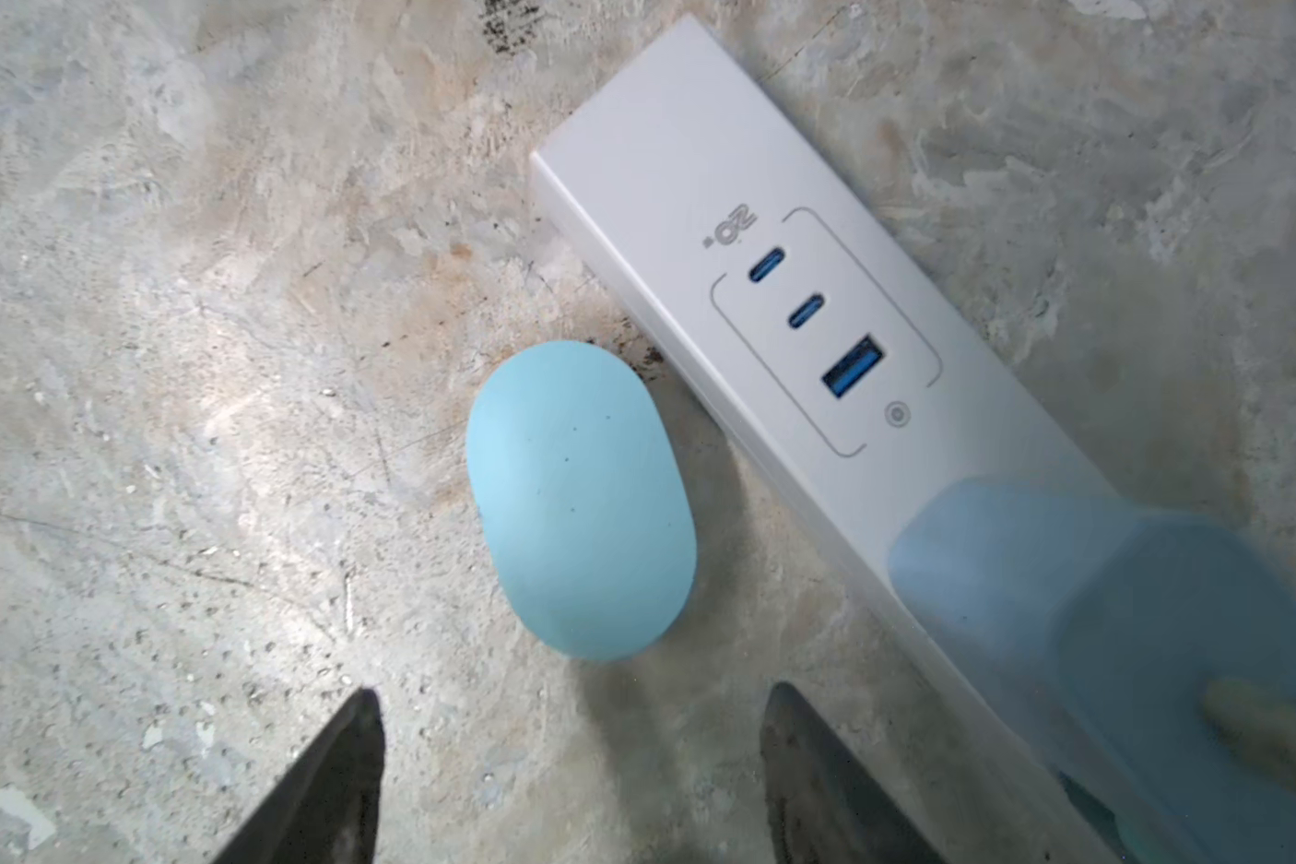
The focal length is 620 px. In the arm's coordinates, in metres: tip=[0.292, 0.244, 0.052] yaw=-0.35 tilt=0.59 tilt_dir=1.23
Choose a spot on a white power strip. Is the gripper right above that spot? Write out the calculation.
White power strip: at (816, 339)
Where the gripper would land: (562, 665)
Offset right in the picture ~ 0.047 m
Offset up in the picture ~ 0.058 m
Picture right, in the arm's axes = (cos(yaw), sin(yaw)) = (cos(-0.35), sin(-0.35)) = (0.939, -0.343)
Picture up, in the arm's axes = (-sin(yaw), cos(yaw)) = (0.343, 0.939)
Move = offset right * picture right + offset up * picture up = 0.047 * (0.939, -0.343) + 0.058 * (0.343, 0.939) = (0.064, 0.038) m
New position = tip + move = (0.292, 0.244) + (0.064, 0.038) = (0.356, 0.282) m
Distance to move = sqrt(0.064**2 + 0.038**2) = 0.074 m
Lined up (within 0.02 m)? 0.074 >= 0.02, so no
